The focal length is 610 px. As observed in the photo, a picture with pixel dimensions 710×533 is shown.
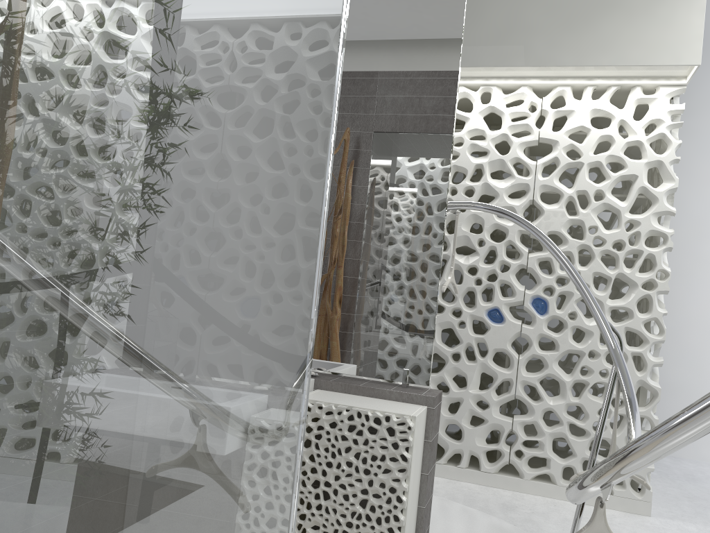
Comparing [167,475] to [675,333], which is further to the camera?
[675,333]

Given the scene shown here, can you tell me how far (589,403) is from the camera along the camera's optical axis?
4532 mm

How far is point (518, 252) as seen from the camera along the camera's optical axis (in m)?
5.02

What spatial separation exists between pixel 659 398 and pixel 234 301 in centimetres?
440

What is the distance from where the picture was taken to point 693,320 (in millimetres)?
6396

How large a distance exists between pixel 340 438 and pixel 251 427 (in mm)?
1542

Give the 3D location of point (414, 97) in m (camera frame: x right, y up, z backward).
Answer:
(0.26, 0.75, -2.73)

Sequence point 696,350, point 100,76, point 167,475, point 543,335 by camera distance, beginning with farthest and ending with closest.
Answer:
point 696,350, point 543,335, point 167,475, point 100,76

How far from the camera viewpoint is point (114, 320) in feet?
1.85

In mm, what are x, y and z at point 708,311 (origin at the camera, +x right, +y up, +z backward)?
(3662, -463, -6362)

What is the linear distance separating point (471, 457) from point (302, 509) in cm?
309

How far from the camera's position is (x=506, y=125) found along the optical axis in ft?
15.8

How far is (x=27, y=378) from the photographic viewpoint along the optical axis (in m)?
0.47

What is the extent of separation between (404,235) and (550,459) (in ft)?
9.02

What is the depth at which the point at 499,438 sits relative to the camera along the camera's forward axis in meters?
4.95

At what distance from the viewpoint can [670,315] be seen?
646 centimetres

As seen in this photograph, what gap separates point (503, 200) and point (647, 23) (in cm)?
154

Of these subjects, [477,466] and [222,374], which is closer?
[222,374]

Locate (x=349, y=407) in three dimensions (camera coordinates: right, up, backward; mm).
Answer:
(-23, -539, -2359)

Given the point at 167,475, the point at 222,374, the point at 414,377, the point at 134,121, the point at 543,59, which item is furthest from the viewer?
the point at 543,59

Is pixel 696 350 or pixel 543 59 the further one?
pixel 696 350

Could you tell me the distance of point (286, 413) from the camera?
981 millimetres

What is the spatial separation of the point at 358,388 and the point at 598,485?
124 cm
